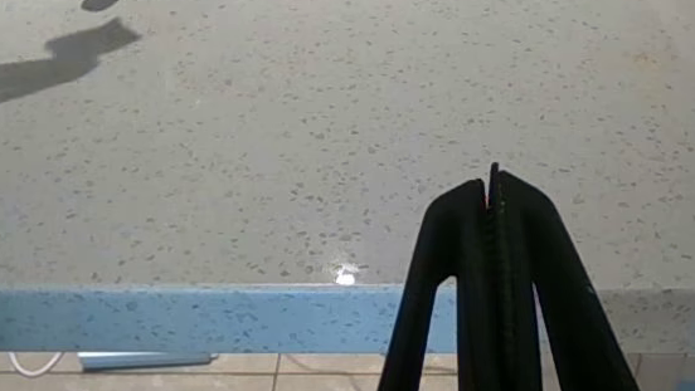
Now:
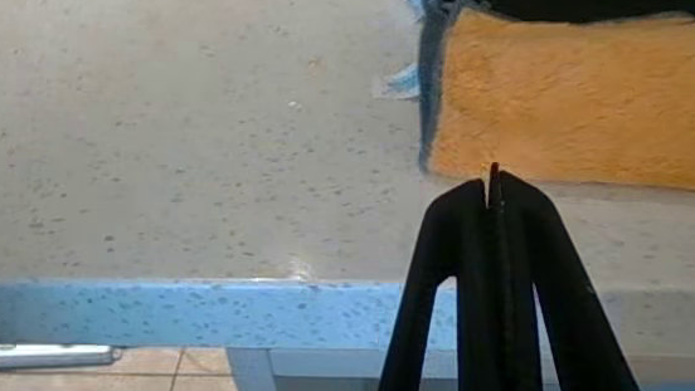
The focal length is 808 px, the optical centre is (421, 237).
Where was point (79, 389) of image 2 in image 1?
[180, 388]
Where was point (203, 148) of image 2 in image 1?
[574, 147]
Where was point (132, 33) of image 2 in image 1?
[434, 26]
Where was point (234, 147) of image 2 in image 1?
[608, 145]
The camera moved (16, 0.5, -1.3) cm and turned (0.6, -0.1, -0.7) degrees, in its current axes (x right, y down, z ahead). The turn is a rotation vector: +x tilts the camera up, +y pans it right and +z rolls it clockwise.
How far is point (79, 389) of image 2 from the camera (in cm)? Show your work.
Match in image 1: (180, 388)
Lens distortion: small
Corrected for the turn = (180, 388) rotated by (-0.6, 0.1, 0.7) degrees = (179, 394)
Parallax in x = 179 − 79 = 100 px
Pixels from centre = 179 − 421 = -242 px
Depth = (focal length × move right − pixels from centre × move ahead) ÷ parallax = (808 × 16 − (-242) × (-1.3)) ÷ 100 = (12928 − 314.6) ÷ 100 = 12613.4 ÷ 100 = 126.1 cm
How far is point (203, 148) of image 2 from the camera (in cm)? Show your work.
Match in image 1: (574, 147)
Lens distortion: small
Corrected for the turn = (574, 147) rotated by (-0.6, 0.1, 0.7) degrees = (576, 157)
Parallax in x = 576 − 203 = 373 px
Pixels from centre = 576 − 421 = 155 px
Depth = (focal length × move right − pixels from centre × move ahead) ÷ parallax = (808 × 16 − 155 × (-1.3)) ÷ 373 = (12928 − (-201.5)) ÷ 373 = 13129.5 ÷ 373 = 35.2 cm
